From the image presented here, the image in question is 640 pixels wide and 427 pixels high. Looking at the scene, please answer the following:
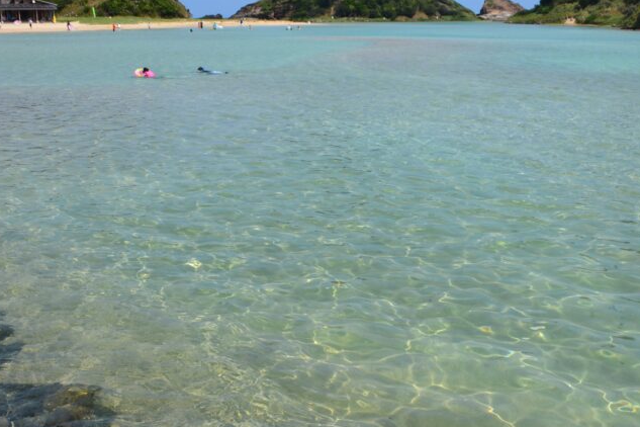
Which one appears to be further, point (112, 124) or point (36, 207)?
point (112, 124)

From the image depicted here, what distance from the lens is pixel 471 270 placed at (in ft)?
26.9

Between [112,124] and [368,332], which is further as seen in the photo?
[112,124]

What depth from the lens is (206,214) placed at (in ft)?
35.4

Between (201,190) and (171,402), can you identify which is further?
(201,190)

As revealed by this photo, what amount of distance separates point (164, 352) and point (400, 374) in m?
2.30

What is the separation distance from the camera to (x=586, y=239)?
9.06 metres

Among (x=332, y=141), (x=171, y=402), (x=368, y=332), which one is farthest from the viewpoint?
(x=332, y=141)

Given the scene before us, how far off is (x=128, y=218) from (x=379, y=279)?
460 cm

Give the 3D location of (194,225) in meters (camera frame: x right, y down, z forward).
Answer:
(-1.90, 0.18, 10.26)

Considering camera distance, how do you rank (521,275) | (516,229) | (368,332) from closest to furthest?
(368,332) → (521,275) → (516,229)

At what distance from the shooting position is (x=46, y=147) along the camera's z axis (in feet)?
52.6

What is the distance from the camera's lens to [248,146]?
1589 cm

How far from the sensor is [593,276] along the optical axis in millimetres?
7813

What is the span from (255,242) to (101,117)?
12684 millimetres

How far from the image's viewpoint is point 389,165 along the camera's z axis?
13.7 metres

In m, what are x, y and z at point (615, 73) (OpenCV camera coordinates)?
(15.04, -7.14, 33.08)

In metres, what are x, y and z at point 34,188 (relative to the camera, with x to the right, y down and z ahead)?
(-5.15, -0.44, 12.45)

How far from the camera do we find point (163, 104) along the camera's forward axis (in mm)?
23188

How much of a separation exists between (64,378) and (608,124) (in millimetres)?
16362

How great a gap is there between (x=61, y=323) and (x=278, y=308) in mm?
2256

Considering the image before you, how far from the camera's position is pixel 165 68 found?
37.5 m

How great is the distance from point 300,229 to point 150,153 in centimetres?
660
